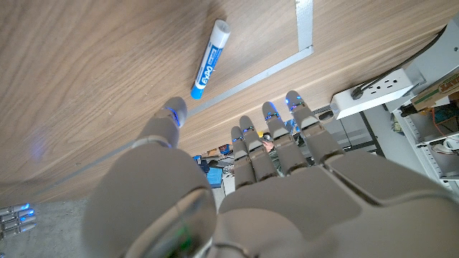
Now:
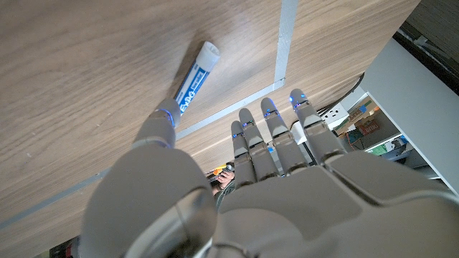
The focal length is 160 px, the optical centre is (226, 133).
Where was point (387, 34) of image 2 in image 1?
out of view
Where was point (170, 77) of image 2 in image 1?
[192, 54]
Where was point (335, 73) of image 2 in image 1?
[389, 33]
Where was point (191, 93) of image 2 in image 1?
[209, 68]
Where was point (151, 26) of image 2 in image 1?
[170, 14]
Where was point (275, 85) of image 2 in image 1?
[301, 54]
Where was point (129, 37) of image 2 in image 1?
[156, 26]
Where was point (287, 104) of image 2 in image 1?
[321, 74]
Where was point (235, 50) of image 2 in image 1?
[248, 23]
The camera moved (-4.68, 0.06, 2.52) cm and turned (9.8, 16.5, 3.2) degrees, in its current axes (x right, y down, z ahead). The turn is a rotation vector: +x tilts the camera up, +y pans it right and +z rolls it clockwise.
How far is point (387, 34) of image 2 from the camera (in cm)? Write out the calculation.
Same point in image 1: out of view, so can't triangulate
Depth ≈ 27.1 cm
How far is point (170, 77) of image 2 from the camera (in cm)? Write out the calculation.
Same point in image 1: (192, 54)
Lens distortion: small, but non-square pixels can throw off triangulation
Depth ≈ 17.4 cm
